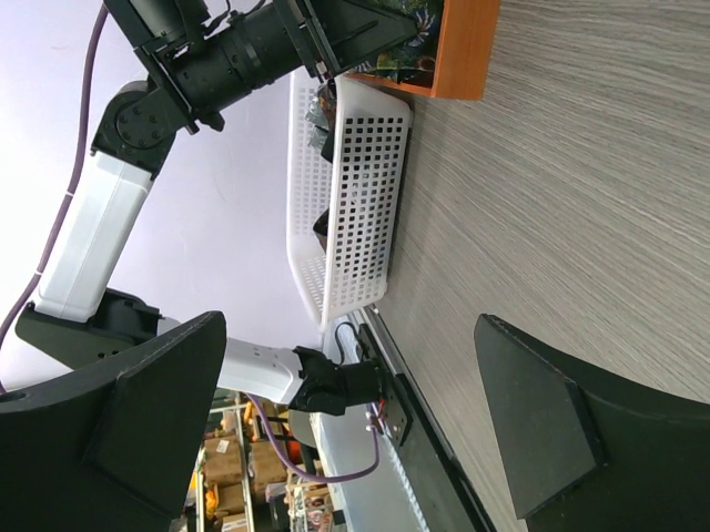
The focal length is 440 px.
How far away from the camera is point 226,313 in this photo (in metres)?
0.890

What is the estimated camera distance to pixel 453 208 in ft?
1.468

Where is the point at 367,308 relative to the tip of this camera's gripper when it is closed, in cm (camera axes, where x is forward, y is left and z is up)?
(56.0, -2.1, -5.2)

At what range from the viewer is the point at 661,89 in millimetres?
237

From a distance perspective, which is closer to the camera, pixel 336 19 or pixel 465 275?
pixel 336 19

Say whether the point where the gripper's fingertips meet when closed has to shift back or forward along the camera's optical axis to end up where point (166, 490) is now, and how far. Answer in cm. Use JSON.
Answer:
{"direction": "back", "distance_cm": 4.5}

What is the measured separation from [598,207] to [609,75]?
81 mm

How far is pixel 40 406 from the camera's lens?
0.063 m

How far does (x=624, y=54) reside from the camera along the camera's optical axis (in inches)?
10.08

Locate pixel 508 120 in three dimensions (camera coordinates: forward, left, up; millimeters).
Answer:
(357, -125, 120)

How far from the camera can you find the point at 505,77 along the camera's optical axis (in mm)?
356

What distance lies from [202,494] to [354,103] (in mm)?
3929

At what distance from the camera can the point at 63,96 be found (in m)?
0.593

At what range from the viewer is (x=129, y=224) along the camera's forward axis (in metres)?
0.409

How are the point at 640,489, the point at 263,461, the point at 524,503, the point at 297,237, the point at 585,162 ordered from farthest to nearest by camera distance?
the point at 263,461 → the point at 297,237 → the point at 585,162 → the point at 524,503 → the point at 640,489

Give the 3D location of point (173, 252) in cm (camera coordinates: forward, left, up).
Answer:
(77.7, 32.9, 2.4)

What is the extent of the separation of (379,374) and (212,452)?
3.844 meters

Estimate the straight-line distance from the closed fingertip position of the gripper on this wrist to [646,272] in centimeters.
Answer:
20.2

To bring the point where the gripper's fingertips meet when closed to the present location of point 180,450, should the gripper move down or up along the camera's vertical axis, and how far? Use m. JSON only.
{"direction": "down", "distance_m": 0.030}

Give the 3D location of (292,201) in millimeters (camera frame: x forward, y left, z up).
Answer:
(741, 110, 110)

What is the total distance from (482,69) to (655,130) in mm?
175

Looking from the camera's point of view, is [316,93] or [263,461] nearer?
[316,93]

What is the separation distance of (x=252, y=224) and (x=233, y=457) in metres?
3.669

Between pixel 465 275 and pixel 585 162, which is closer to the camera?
pixel 585 162

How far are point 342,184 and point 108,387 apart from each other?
16.97 inches

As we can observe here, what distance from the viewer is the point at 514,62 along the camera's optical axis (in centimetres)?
34.5

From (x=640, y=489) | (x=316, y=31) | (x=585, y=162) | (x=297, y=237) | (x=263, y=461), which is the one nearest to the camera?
(x=640, y=489)
